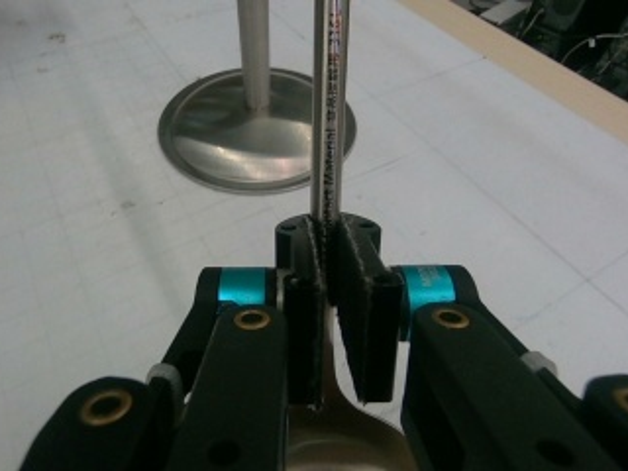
Would you say the spot at pixel column 399, row 159 lies more than 530 millimetres from where the camera is? Answer in JSON.
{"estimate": false}
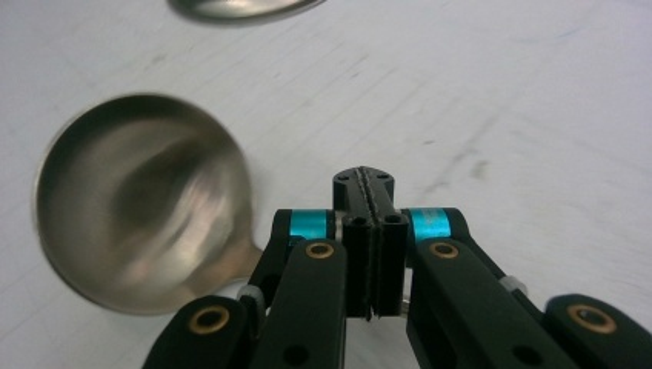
Would you say the spot at pixel column 629, row 111 lies more than 300 millimetres from where the camera is? Answer in JSON.
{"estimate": false}
